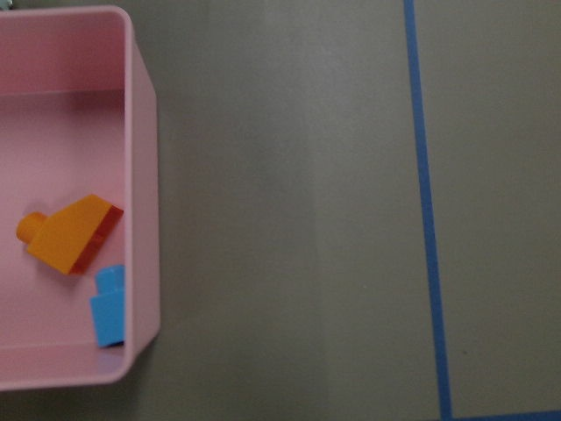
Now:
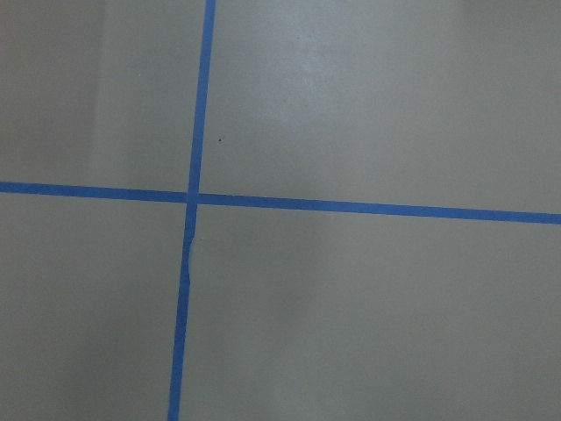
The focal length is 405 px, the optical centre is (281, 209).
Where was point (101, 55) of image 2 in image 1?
[320, 269]
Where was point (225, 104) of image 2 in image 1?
[464, 308]
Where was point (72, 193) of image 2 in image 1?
out of view
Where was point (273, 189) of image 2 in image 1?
[534, 402]
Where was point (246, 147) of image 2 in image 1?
[496, 356]
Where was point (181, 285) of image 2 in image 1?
out of view
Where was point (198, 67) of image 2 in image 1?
[426, 269]
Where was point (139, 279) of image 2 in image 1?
out of view
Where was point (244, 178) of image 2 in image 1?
[500, 393]
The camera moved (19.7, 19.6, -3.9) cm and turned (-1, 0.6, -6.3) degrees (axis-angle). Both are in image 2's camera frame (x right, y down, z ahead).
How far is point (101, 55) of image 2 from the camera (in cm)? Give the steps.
Match in image 1: (320, 269)
Lens distortion: small
With the camera's turn undone = (320, 269) rotated by (1, -0.6, 6.3) degrees = (309, 265)
Shift in y = 265 - 55 = 210 px
Pixels from centre = 265 - 209 = 56 px
Depth = (focal length * move down - pixels from centre * move ahead) / shift = (405 * 19.6 - 56 * (-3.9)) / 210 = (7938 - (-218.4)) / 210 = 8156.4 / 210 = 38.8 cm
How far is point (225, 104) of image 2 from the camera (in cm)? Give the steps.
Match in image 1: (464, 308)
Lens distortion: small
With the camera's turn undone = (464, 308) rotated by (1, -0.6, 6.3) degrees = (447, 319)
Shift in x = 447 - 225 = 222 px
Pixels from centre = 447 - 281 = 166 px
Depth = (focal length * move right - pixels from centre * move ahead) / shift = (405 * 19.7 - 166 * (-3.9)) / 222 = (7978.5 - (-647.4)) / 222 = 8625.9 / 222 = 38.9 cm
